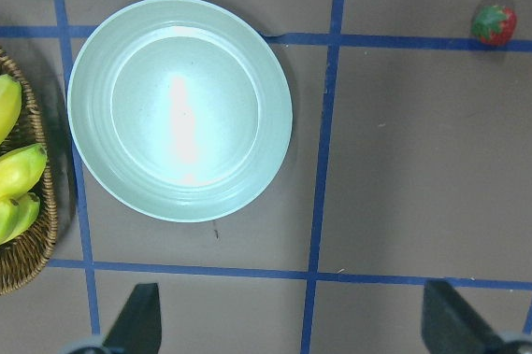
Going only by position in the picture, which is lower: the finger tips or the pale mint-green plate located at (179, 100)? The finger tips are lower in the picture.
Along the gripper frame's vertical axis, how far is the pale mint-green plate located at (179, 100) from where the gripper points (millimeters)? The gripper should go 63 millimeters up.
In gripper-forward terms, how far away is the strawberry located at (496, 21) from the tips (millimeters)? 216 millimeters more.
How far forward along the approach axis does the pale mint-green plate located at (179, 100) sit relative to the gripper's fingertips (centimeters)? Roughly 25.2 centimeters ahead of the tips.
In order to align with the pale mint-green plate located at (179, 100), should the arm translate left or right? Left, no doubt.
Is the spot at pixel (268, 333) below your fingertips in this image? Yep.
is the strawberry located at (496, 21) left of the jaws nope
